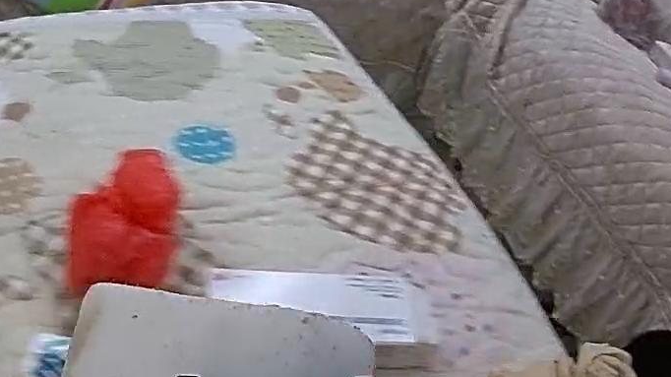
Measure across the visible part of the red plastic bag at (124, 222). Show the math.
Physical size ≈ 5.2 cm
Edges: (69, 219), (174, 225)
Size in pixels = √((174 - 69)² + (225 - 219)²) = 105 px
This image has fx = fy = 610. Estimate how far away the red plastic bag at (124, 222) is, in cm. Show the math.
Depth = focal length · physical size / size in pixels = 610 · 5.2 / 105 = 30.2 cm
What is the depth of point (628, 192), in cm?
81.5
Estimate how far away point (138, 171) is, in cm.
29.4
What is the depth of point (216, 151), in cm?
40.1
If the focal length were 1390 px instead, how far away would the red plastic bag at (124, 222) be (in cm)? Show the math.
Depth = focal length · physical size / size in pixels = 1390 · 5.2 / 105 = 68.8 cm
